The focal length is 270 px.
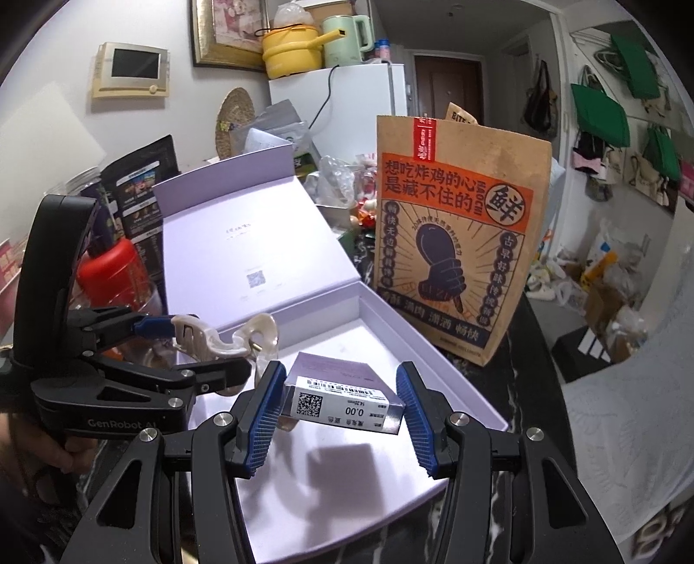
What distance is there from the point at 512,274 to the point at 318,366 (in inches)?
6.91

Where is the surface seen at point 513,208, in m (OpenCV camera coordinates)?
(0.133, -0.067, 0.167)

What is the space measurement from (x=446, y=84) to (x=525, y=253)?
12.609ft

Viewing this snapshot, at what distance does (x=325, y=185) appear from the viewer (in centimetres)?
44.0

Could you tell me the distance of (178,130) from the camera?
53.2 centimetres

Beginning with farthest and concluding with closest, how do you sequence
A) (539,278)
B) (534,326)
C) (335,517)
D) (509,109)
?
1. (509,109)
2. (539,278)
3. (534,326)
4. (335,517)

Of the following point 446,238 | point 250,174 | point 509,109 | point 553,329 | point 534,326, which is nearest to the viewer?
point 446,238

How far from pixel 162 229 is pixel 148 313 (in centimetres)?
18.5

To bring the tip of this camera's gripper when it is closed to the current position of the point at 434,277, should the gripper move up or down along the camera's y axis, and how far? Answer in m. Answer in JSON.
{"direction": "up", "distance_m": 0.055}

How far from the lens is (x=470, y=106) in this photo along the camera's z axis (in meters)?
2.627

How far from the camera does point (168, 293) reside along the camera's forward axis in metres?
0.270

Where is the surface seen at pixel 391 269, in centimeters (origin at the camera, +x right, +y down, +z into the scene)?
(5.4, -2.9, 28.4)

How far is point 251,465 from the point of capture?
6.4cm

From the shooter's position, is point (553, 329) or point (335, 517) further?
point (553, 329)

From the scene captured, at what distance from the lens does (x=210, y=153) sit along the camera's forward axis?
68.1cm

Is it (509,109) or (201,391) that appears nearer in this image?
(201,391)

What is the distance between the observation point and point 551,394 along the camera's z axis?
212 millimetres

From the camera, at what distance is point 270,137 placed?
477 millimetres

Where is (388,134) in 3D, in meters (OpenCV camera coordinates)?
(0.041, -0.142, 0.201)

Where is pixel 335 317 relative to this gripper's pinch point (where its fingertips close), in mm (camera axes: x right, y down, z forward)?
(-9, -11, 190)

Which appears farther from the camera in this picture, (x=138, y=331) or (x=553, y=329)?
(x=553, y=329)

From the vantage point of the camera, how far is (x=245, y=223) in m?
0.334

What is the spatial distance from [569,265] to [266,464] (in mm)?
2140

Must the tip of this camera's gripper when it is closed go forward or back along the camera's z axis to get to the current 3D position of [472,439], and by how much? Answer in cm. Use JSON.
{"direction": "back", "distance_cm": 6.4}

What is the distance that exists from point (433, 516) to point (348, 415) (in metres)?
0.152

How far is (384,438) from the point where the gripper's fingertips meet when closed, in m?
0.124

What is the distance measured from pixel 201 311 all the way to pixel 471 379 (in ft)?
0.986
